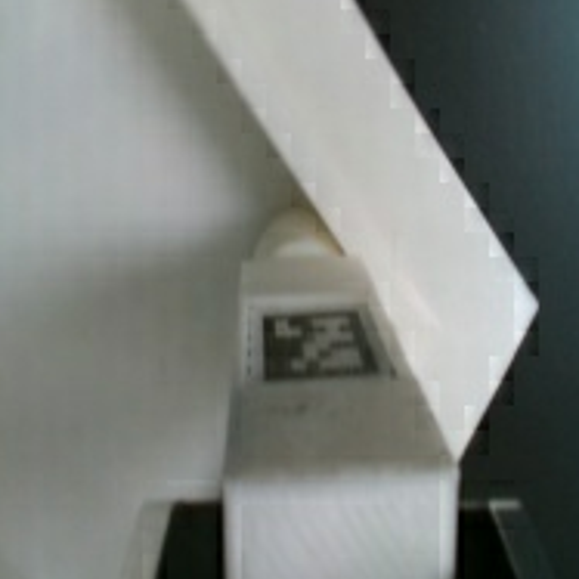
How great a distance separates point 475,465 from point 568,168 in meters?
0.062

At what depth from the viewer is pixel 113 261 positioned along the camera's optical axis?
0.152 metres

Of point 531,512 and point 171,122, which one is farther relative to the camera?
point 531,512

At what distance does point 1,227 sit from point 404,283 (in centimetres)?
12.0

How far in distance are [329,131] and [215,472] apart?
0.263ft

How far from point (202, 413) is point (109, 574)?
0.048m

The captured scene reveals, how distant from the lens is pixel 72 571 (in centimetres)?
17.1

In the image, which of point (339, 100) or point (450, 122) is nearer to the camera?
point (339, 100)

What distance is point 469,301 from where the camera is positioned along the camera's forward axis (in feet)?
0.422

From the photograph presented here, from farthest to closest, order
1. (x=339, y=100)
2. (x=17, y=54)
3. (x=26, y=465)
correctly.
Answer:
(x=26, y=465) → (x=17, y=54) → (x=339, y=100)

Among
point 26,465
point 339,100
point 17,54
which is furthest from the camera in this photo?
point 26,465

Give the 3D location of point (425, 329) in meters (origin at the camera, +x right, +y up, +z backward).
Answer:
(0.036, -0.006, -0.129)

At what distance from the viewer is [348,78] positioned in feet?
0.392

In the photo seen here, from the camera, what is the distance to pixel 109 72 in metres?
0.143

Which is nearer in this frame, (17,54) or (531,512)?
(17,54)

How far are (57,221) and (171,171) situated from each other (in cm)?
3.6

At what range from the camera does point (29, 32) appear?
141mm

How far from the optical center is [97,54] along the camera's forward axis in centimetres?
14.2

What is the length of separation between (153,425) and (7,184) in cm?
6.0

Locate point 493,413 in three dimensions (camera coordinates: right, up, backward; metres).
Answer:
(0.069, -0.023, -0.165)

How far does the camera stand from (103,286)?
0.504 feet

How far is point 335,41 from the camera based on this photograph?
4.65 inches

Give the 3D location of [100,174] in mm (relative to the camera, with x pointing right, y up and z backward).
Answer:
(-57, 19, -148)
